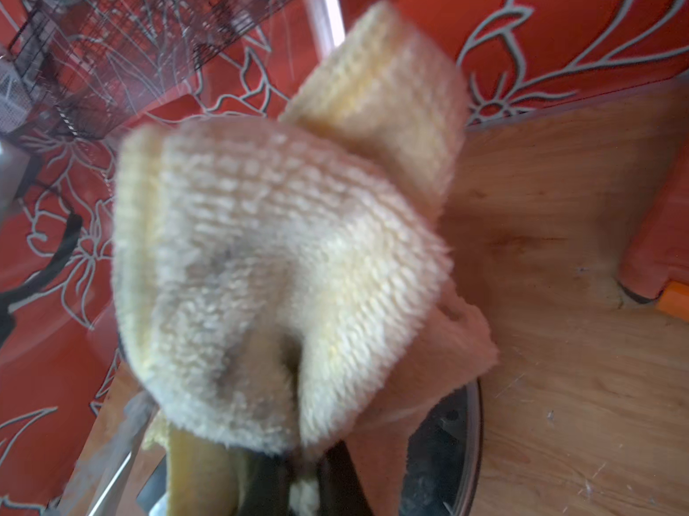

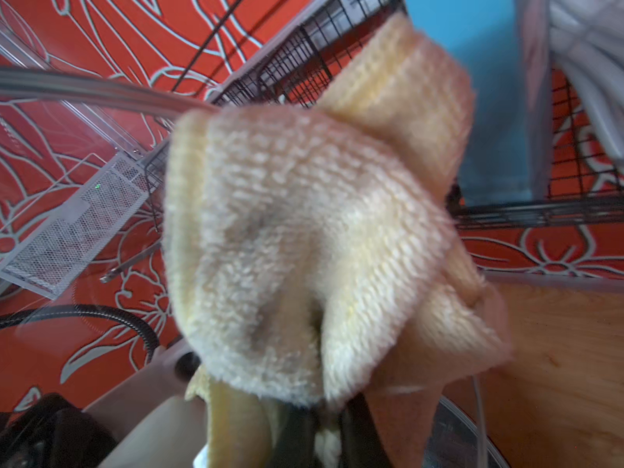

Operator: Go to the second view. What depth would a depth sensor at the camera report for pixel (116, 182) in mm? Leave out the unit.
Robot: 554
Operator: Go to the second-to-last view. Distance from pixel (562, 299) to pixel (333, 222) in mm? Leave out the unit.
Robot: 305
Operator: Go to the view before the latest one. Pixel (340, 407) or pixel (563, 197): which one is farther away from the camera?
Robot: pixel (563, 197)
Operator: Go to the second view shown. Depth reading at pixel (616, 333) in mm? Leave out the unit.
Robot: 270
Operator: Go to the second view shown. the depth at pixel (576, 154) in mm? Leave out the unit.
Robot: 227
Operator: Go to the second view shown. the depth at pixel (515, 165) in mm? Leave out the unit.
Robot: 108
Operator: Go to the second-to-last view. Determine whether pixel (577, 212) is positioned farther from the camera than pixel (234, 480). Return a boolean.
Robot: true
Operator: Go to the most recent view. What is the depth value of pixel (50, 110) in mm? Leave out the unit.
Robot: 578
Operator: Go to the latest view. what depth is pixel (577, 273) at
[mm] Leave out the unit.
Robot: 327
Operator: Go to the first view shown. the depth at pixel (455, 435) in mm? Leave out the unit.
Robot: 211
